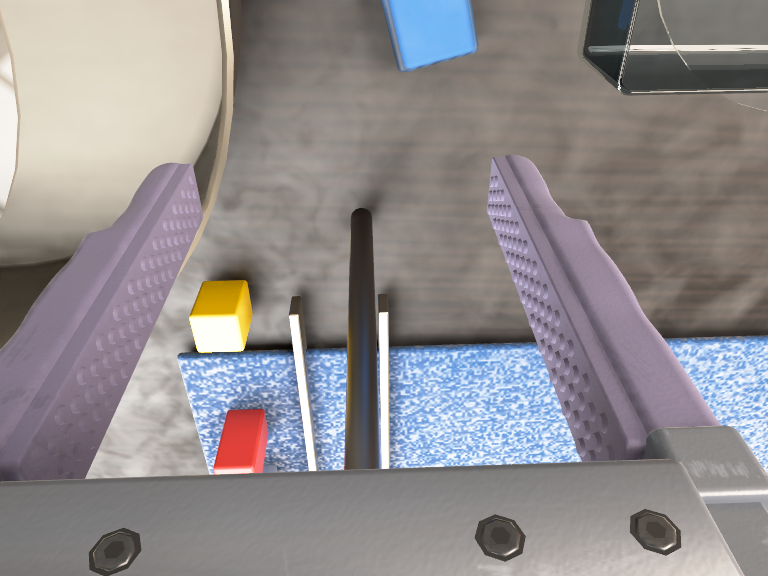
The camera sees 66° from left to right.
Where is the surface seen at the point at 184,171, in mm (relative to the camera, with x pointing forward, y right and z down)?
(155, -52, -31)

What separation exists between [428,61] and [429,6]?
0.094 ft

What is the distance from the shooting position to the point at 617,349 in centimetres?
9.4

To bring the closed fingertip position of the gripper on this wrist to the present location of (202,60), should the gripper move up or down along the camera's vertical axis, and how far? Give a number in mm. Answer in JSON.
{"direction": "up", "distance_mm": 113}

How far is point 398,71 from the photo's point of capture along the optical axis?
38.0 centimetres

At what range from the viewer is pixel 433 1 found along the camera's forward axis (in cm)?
31.8

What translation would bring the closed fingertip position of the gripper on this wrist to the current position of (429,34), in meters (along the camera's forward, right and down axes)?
(0.162, 0.036, -0.112)

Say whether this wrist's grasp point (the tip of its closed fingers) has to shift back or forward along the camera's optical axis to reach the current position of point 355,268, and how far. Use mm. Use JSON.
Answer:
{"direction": "forward", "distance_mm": 205}

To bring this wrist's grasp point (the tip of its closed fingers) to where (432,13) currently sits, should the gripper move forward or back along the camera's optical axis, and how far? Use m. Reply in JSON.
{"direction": "forward", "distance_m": 0.156}

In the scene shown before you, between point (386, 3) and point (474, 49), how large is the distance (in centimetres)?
5.8

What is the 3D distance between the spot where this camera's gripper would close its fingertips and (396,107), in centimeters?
24.7

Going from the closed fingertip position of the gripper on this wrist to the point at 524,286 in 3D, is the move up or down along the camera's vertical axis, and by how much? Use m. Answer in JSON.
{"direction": "down", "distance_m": 0.028}

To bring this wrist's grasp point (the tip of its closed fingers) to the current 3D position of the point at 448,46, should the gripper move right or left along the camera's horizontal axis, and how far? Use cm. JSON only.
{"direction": "right", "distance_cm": 4.7}

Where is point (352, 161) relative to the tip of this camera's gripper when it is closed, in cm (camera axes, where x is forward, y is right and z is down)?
(24.9, -1.1, -6.1)

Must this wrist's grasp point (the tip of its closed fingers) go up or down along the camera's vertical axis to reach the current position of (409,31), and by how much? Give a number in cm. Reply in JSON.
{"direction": "up", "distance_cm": 11.4}

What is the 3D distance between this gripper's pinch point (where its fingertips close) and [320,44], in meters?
0.24

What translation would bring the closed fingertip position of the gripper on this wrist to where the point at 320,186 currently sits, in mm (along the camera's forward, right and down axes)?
(259, -35, -45)

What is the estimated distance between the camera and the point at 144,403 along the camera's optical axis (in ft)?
1.78

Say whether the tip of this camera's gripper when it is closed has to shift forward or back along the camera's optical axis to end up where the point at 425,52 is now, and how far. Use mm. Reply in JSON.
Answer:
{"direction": "forward", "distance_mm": 167}

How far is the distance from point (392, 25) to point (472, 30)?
1.83 inches
